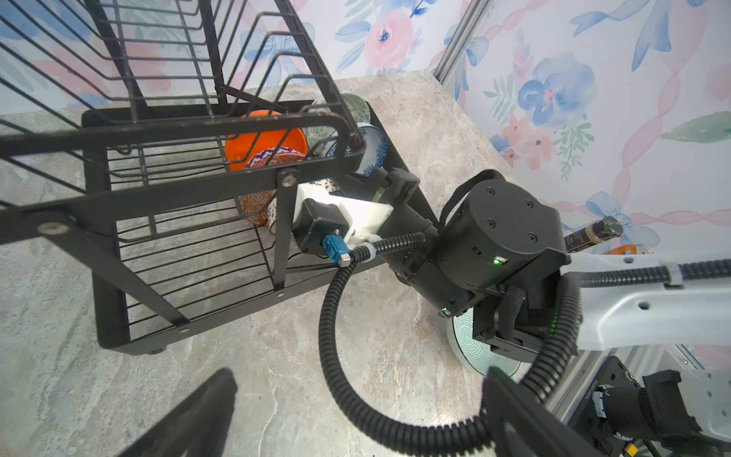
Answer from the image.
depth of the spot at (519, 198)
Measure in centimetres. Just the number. 17
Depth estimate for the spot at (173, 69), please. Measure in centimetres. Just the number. 42
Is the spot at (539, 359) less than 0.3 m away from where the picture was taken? yes
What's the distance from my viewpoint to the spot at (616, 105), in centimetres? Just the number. 51
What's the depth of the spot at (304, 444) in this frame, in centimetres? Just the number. 29
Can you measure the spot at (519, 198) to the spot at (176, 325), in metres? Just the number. 0.31
